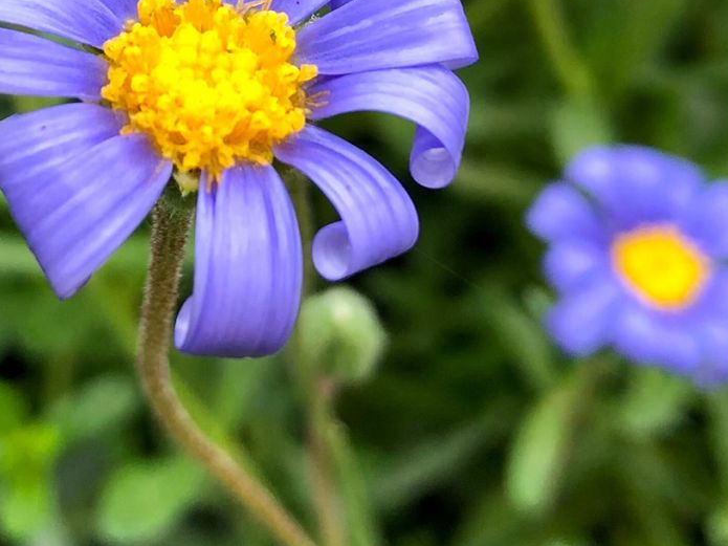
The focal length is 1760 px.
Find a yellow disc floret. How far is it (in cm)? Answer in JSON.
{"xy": [206, 79], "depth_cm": 9.8}
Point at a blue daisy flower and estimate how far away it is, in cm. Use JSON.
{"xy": [207, 91], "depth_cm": 9.5}
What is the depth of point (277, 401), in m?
0.160
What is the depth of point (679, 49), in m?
0.194
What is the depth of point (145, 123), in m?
0.096
